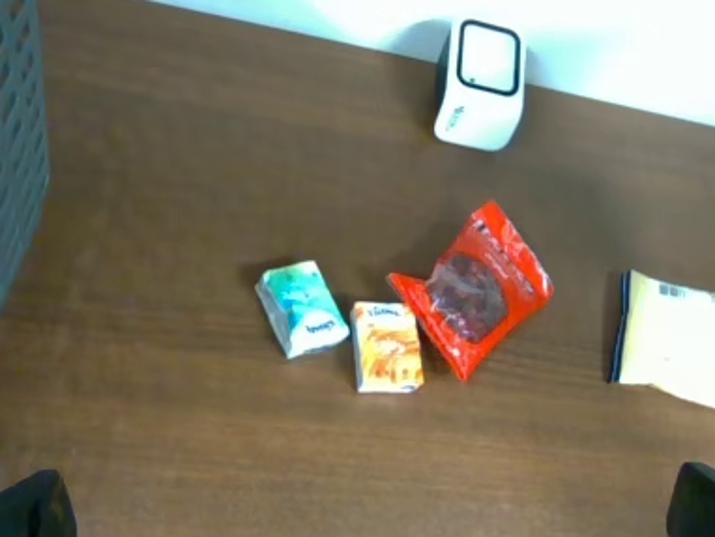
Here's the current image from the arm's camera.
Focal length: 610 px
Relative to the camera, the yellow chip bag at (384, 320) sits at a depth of 20.1 inches.
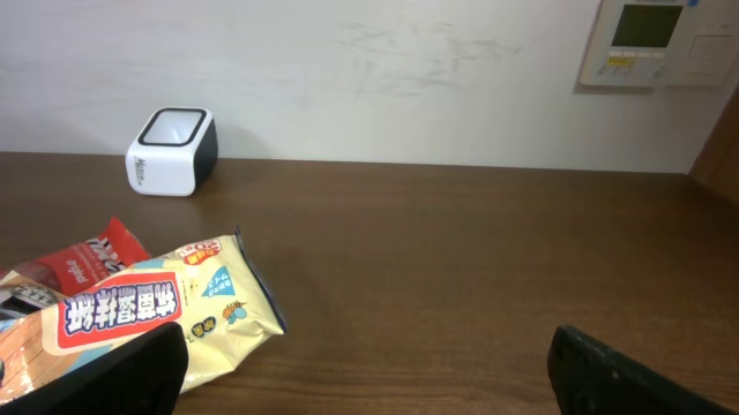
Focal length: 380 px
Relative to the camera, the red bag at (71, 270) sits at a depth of 12.3 inches.
